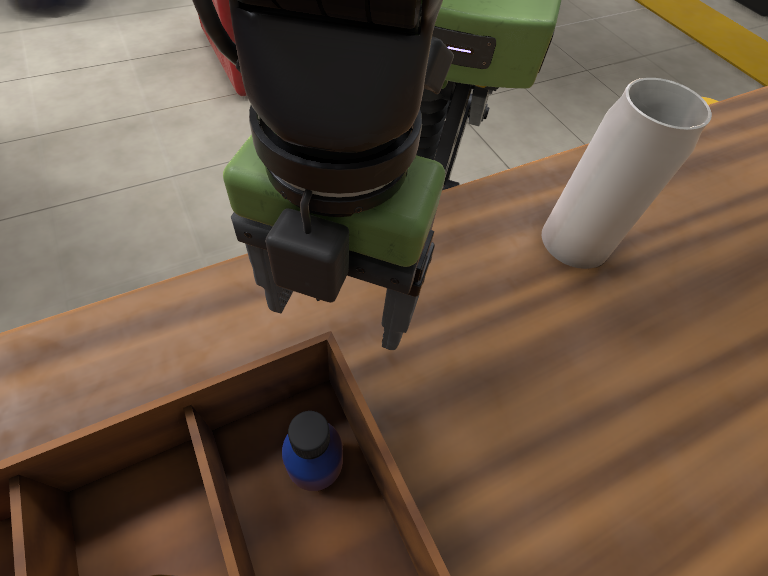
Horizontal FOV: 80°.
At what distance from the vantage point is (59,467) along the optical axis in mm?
277

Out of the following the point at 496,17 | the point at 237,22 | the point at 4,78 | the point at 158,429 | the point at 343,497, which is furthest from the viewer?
the point at 4,78

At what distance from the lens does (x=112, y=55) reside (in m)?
2.030

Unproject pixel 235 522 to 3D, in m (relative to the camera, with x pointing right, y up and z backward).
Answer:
(-0.095, -0.150, -0.291)

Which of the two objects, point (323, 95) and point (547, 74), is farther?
point (547, 74)

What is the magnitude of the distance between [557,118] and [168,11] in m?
1.964

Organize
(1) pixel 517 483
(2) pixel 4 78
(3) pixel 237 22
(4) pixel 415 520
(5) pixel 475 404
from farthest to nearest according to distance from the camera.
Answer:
(2) pixel 4 78 > (5) pixel 475 404 > (1) pixel 517 483 > (4) pixel 415 520 > (3) pixel 237 22

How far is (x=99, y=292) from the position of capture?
4.481 ft

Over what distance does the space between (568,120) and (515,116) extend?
24.0 centimetres

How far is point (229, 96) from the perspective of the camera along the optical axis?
1933mm

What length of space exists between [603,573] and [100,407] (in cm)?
38.5

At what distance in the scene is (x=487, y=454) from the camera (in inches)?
13.87

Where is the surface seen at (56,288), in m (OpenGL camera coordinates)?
(-0.979, -0.002, -1.362)

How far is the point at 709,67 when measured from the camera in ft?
7.793

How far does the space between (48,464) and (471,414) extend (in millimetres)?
287

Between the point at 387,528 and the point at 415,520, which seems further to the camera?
the point at 387,528

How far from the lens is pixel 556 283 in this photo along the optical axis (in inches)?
17.68

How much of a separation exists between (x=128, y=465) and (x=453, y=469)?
9.18 inches

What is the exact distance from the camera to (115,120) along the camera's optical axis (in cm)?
179.4

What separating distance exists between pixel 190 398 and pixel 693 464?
0.380 meters

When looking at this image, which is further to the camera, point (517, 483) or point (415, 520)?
point (517, 483)

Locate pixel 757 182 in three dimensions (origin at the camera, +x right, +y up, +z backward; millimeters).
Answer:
(458, 129, -559)

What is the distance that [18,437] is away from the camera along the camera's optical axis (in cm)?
33.3
